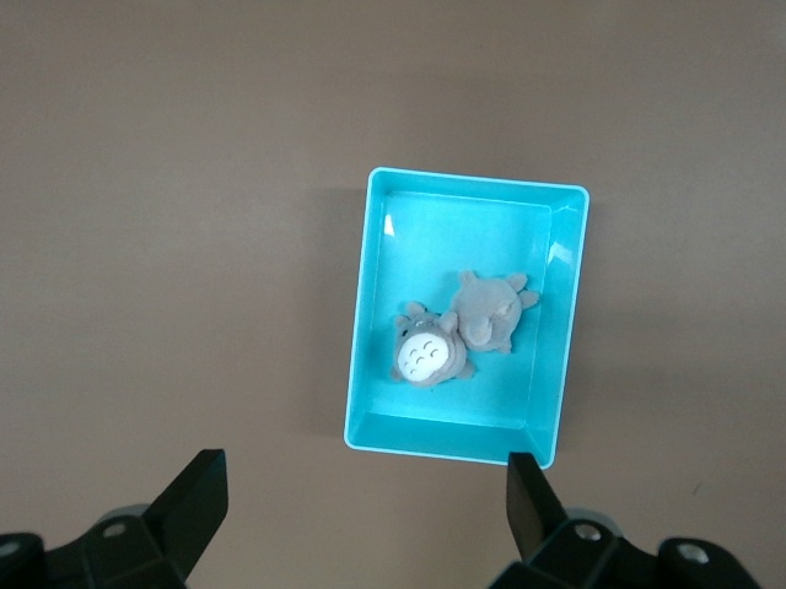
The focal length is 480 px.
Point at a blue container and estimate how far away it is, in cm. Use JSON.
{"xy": [435, 226], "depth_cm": 62.8}
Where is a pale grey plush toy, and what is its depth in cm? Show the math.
Location: (430, 356)
Edge pixels: (430, 385), (437, 314)
Apparent size = √((437 − 430)² + (385 − 314)²) = 71 px
Actual size ≈ 8.9 cm
Distance = focal length × actual size ÷ apparent size = 480 × 8.9 ÷ 71 = 60.2 cm
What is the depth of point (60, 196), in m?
0.64
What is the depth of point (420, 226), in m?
0.63
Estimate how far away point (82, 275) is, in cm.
64.9
